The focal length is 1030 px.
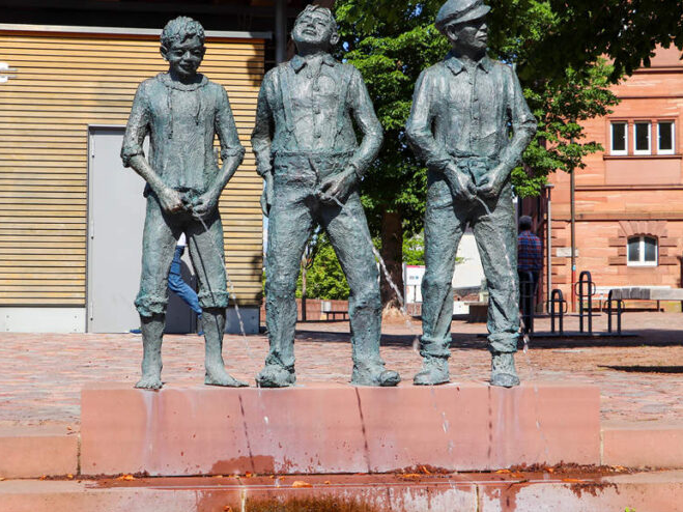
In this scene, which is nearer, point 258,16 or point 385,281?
point 258,16

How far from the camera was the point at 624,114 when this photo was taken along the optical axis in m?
40.2

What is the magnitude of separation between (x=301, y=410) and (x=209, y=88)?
205cm

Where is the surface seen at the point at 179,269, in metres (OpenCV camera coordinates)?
(-2.63, 0.23, 16.75)

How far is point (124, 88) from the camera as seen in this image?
18.1 m

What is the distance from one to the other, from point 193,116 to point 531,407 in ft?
8.72

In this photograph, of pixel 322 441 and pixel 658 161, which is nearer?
pixel 322 441

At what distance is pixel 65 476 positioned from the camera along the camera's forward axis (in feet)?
18.4

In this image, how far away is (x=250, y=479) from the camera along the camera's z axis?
5.66 metres

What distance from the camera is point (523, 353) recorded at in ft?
42.7

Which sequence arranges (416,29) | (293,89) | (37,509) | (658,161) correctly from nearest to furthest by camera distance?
(37,509), (293,89), (416,29), (658,161)

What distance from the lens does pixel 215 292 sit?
20.4 ft

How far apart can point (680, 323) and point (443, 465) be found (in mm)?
21507

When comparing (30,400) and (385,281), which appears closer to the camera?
(30,400)

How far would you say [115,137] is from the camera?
18.2 metres

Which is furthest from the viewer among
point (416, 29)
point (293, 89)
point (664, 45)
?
point (416, 29)

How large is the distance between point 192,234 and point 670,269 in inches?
1399

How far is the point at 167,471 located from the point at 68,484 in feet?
1.84

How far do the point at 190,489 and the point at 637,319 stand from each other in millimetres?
25330

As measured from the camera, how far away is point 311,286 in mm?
57608

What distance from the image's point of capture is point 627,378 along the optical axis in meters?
10.2

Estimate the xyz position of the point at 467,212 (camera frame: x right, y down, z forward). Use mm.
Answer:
(767, -261, 6251)

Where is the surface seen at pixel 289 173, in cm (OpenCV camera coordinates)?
(-31, -49, 613)
